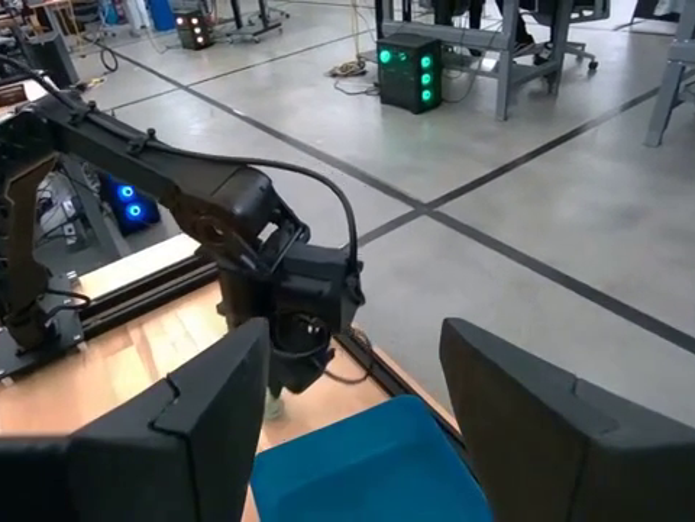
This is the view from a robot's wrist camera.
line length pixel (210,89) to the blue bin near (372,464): 4.8 meters.
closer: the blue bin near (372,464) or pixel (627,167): The blue bin near (372,464).
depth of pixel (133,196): 2.5 meters.
